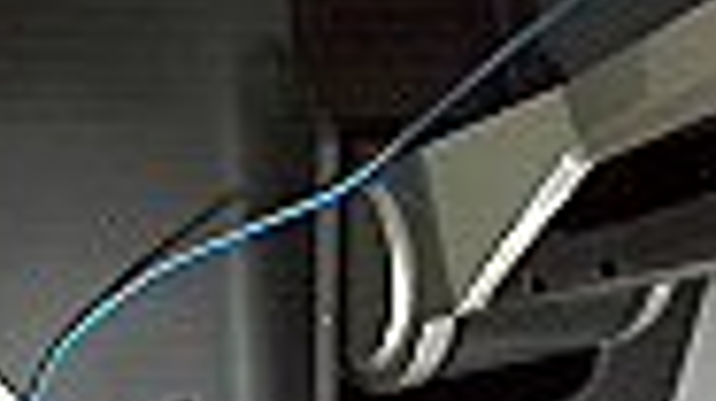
Calculate the distance from the spot at (411, 343) to the spot at (319, 142).
A. 10.7 cm
B. 5.5 cm
C. 2.9 cm
Answer:
A
So how far away from us is the spot at (535, 134) in this picture?
A. 59.3 cm
B. 29.8 cm
C. 15.0 cm
D. 118.2 cm
Answer:
B
From this vantage point, how far off is the spot at (411, 343)?
A. 87.1 cm
B. 21.1 cm
C. 54.3 cm
D. 33.9 cm
Answer:
D
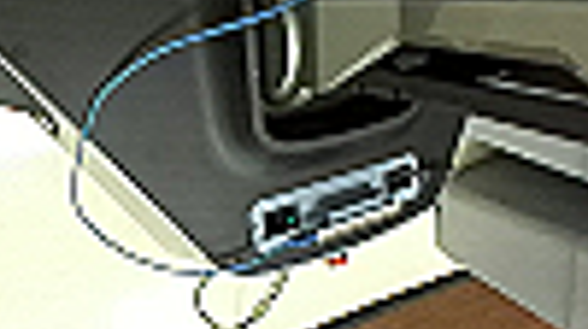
Calculate the distance from the spot at (520, 143) to the spot at (508, 232).
A. 33.8 cm
B. 18.6 cm
Answer:
B
So how far away from us is the spot at (214, 261) in this picture?
A. 51.7 cm
B. 16.9 cm
C. 29.6 cm
D. 9.7 cm
Answer:
A
From this vantage point, how far off is the spot at (349, 126)?
A. 55.6 cm
B. 104.0 cm
Answer:
A
